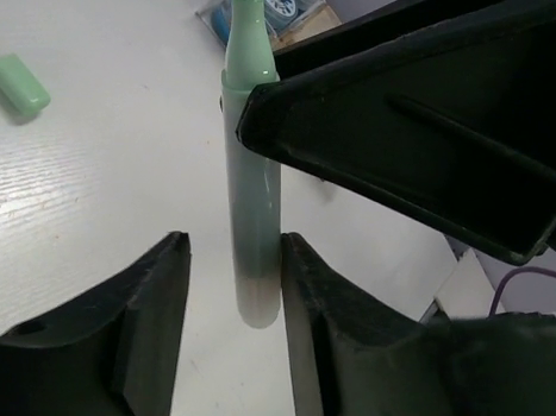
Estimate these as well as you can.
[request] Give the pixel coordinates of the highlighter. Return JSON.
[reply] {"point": [252, 171]}
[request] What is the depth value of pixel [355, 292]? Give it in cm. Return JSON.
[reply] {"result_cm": 9.5}
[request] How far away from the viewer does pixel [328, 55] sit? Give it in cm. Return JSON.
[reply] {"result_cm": 12.7}
